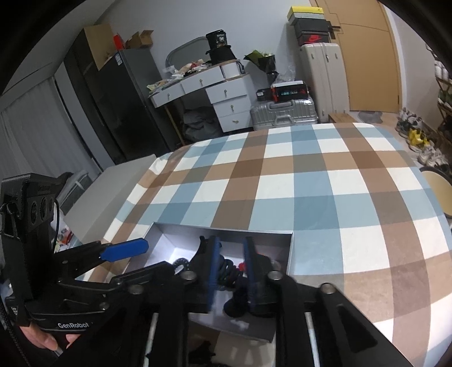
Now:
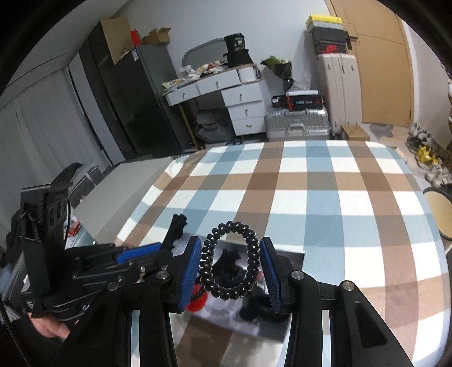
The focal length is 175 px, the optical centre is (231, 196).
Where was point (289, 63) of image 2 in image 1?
[273, 56]
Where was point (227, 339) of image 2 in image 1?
[214, 339]
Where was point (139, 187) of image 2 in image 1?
[123, 186]
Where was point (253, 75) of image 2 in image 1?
[237, 70]
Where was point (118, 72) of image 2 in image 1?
[103, 78]
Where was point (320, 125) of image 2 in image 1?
[307, 115]
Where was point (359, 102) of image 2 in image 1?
[345, 90]
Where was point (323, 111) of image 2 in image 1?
[309, 100]
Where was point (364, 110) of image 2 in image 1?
[352, 98]
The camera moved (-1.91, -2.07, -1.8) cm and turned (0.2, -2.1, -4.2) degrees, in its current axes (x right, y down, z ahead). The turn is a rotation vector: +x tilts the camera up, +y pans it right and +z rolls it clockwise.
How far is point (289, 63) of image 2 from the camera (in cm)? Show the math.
Same point in image 1: (273, 56)
Lens distortion: too large to triangulate
Depth by eye ≈ 113.9 cm
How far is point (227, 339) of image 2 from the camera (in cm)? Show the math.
Same point in image 1: (214, 339)
Lens distortion: too large to triangulate
Depth by eye ≈ 15.8 cm
